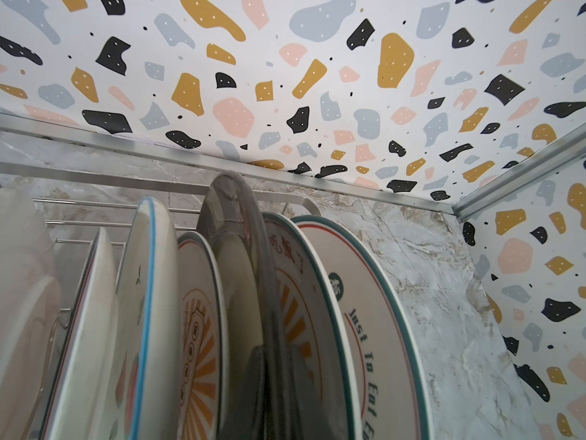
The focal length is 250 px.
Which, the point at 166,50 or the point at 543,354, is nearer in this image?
the point at 166,50

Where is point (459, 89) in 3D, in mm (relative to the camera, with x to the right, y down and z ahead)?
(213, -158, 332)

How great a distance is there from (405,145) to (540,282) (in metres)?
0.315

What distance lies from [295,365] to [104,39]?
346 millimetres

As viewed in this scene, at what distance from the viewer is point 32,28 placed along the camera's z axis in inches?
9.16

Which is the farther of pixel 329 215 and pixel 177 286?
pixel 329 215

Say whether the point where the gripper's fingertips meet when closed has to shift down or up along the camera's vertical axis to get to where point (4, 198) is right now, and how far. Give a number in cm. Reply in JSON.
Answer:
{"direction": "up", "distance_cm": 5.9}

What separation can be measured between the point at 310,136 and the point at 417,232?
25.2 cm

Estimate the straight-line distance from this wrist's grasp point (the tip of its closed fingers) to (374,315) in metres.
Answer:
0.069

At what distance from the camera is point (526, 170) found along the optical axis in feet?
1.484

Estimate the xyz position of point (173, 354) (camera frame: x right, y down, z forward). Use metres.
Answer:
(-0.040, 0.042, 0.080)

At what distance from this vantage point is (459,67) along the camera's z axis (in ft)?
1.012

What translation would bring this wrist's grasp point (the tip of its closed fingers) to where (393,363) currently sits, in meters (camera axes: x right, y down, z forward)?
(0.058, 0.017, 0.033)

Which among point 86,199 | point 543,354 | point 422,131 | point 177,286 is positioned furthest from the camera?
point 543,354

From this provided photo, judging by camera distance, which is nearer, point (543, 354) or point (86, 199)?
point (86, 199)

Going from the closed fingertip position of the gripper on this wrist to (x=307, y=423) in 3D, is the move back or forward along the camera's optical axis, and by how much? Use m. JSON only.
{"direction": "back", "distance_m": 0.034}

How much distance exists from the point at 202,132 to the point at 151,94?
0.078 m

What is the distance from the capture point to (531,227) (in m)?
0.460

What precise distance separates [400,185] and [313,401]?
1.598ft

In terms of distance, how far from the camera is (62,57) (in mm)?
256

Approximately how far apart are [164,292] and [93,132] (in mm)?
371

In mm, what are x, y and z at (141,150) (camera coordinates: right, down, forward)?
(-220, -95, 341)

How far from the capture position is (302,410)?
2.53 inches

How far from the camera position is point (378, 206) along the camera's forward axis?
0.451 metres

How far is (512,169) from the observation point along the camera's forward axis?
1.537 feet

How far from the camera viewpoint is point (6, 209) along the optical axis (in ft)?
0.361

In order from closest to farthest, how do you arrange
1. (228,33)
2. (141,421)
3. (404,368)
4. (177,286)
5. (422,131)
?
(141,421)
(177,286)
(404,368)
(228,33)
(422,131)
